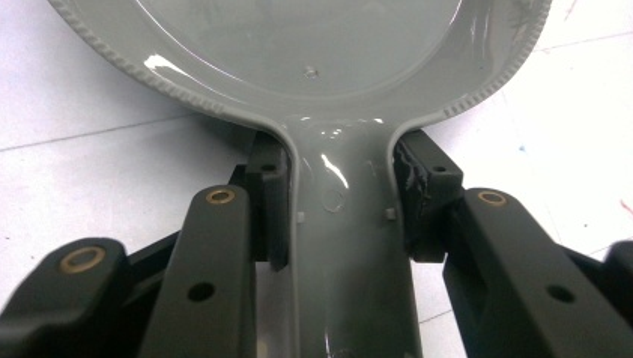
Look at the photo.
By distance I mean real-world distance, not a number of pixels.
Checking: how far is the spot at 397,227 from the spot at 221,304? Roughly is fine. Roughly 2 inches
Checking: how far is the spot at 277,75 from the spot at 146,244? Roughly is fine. Roughly 3 inches
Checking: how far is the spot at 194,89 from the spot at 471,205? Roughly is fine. Roughly 3 inches
